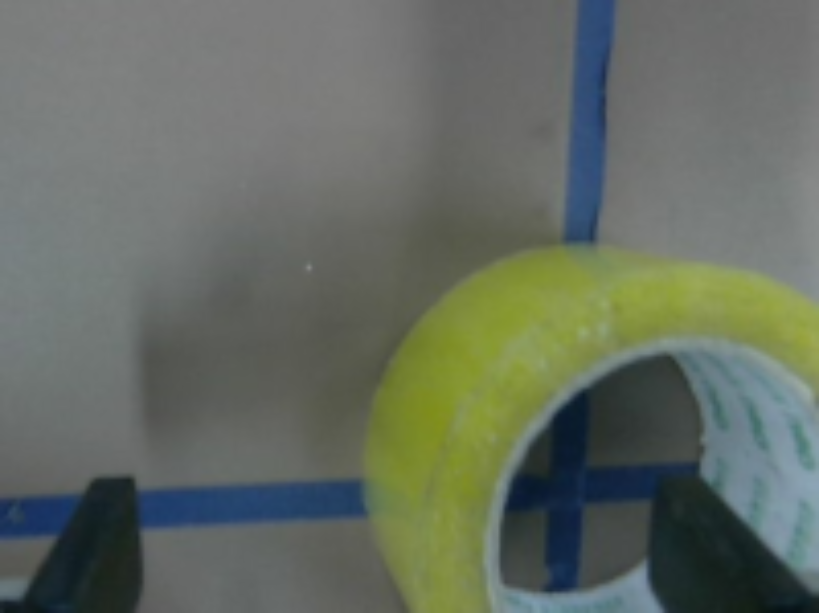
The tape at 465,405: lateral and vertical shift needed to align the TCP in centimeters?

To face the tape at 465,405 head-on, the hand should translate 1.4 centimeters right and 1.5 centimeters up.

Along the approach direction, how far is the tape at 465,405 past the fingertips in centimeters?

The tape at 465,405 lies ahead of the gripper tips, along the gripper axis, by 1.0 centimeters.

